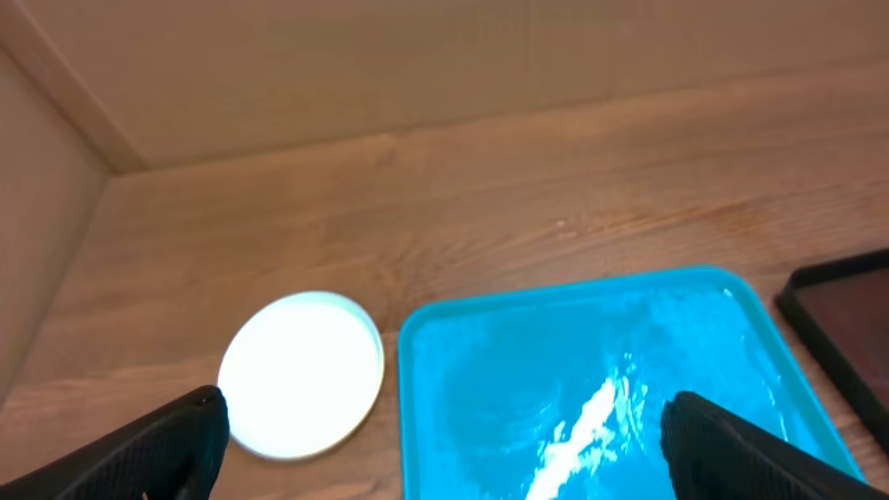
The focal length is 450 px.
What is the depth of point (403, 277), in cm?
59.3
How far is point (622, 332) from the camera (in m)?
0.514
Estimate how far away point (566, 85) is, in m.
0.738
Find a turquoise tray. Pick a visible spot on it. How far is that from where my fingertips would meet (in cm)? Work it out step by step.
Where the fingertips would meet: at (442, 410), depth: about 9.5 cm
Turquoise tray: at (545, 370), depth: about 49.8 cm
Ahead = object depth - fingertip depth = 49.8 - 9.5 = 40.3 cm
Right of the fingertips: about 10.9 cm
Down from the fingertips: about 9.8 cm
Straight-line distance = sqrt(ahead^2 + right^2 + down^2) = sqrt(40.3^2 + 10.9^2 + 9.8^2) = 42.9 cm
